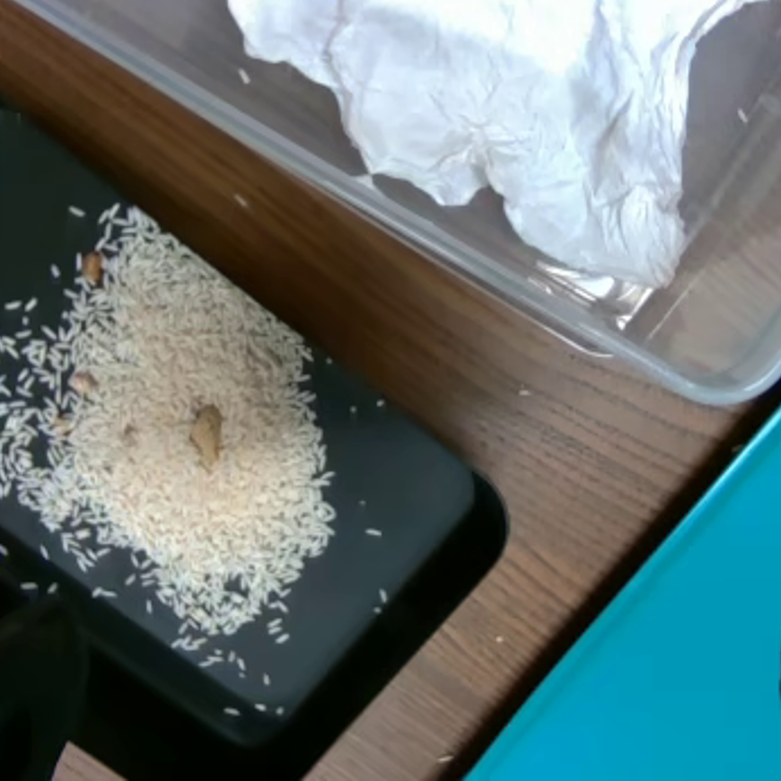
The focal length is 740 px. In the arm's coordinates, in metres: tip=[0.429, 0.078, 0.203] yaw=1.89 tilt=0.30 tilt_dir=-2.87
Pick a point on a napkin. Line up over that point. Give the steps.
Napkin: at (502, 82)
Spot straight below the gripper: (430, 382)
Error right in the picture ~ 0.025 m
Error up in the picture ~ 0.114 m
Picture right, in the arm's axes = (cos(yaw), sin(yaw)) = (cos(1.89), sin(1.89)) = (-0.314, 0.949)
Picture up, in the arm's axes = (-sin(yaw), cos(yaw)) = (-0.949, -0.314)
Move = error right * picture right + error up * picture up = 0.025 * (-0.314, 0.949) + 0.114 * (-0.949, -0.314) = (-0.116, -0.012) m
Target = tip + move = (0.429, 0.078) + (-0.116, -0.012) = (0.313, 0.066) m
Length of the move = sqrt((-0.116)**2 + (-0.012)**2) = 0.117 m
Lined up before moving (within 0.02 m)? 0.117 >= 0.02, so no
